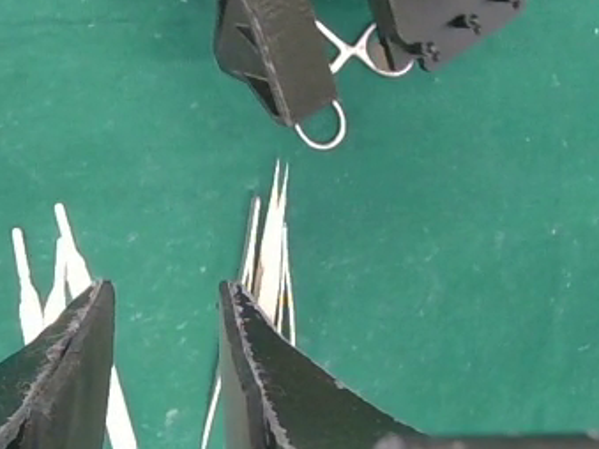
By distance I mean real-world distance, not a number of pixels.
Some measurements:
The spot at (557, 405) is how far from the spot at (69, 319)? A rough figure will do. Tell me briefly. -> About 0.33 meters apart.
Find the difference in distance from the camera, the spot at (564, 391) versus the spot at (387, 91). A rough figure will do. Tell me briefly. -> 0.05 meters more distance.
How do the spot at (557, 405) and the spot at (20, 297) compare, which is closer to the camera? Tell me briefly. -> The spot at (20, 297), it seems.
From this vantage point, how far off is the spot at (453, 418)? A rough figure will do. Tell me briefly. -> 0.37 meters, roughly.
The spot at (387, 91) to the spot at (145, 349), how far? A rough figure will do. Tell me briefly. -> 0.17 meters
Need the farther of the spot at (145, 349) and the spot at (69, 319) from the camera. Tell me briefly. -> The spot at (145, 349).
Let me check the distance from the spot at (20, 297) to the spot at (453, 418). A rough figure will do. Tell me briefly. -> It's about 0.22 meters.
